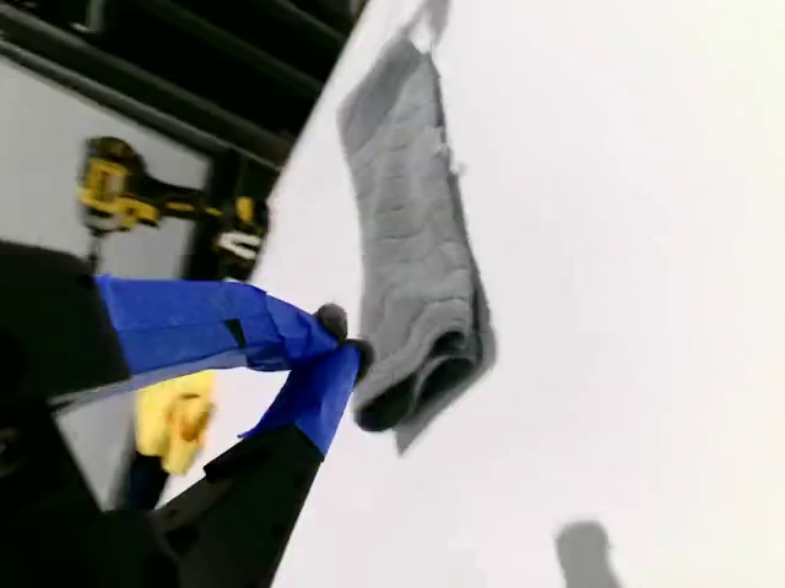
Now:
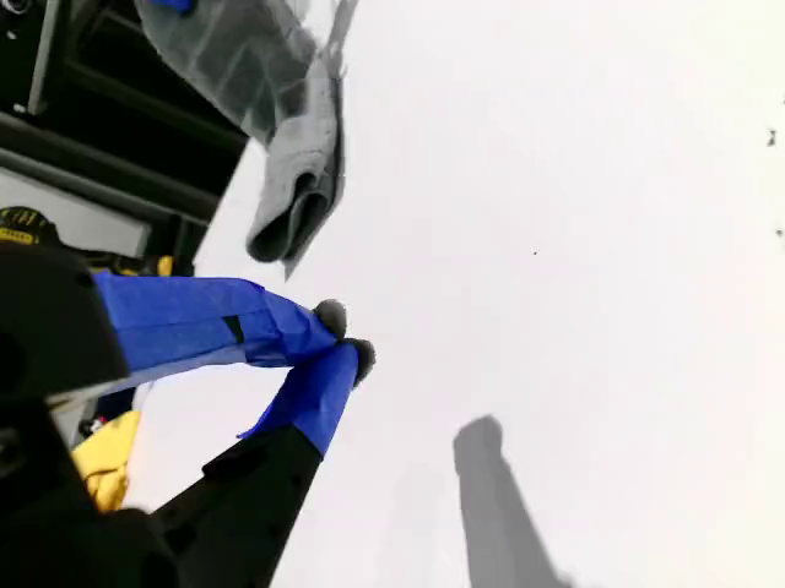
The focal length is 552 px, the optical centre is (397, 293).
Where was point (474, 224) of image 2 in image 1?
[653, 217]
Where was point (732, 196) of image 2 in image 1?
out of view
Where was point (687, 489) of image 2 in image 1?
out of view
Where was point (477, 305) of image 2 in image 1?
[659, 300]
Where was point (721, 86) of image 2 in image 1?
out of view
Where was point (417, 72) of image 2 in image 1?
[573, 45]
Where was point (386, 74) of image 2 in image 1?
[529, 41]
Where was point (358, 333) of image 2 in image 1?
[499, 307]
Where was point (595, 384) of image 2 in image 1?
out of view
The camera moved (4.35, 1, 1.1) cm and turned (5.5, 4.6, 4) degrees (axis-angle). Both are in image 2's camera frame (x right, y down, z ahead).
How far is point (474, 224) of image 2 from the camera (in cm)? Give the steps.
In image 1: (653, 217)
Lens distortion: small
Without the rotation = (653, 217) rotated by (-5.5, -4.6, -4) degrees = (595, 257)
Disparity in x = 595 - 474 = 121 px
Pixels from centre = 595 - 397 = 198 px
Depth = (focal length × move right - pixels from centre × move ahead) / disparity = (552 × 4.35 - 198 × 1.1) / 121 = (2401.2 - 217.8) / 121 = 2183.4 / 121 = 18.0 cm
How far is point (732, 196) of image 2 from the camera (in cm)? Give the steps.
In image 1: out of view, so can't triangulate
Depth ≈ 10.6 cm
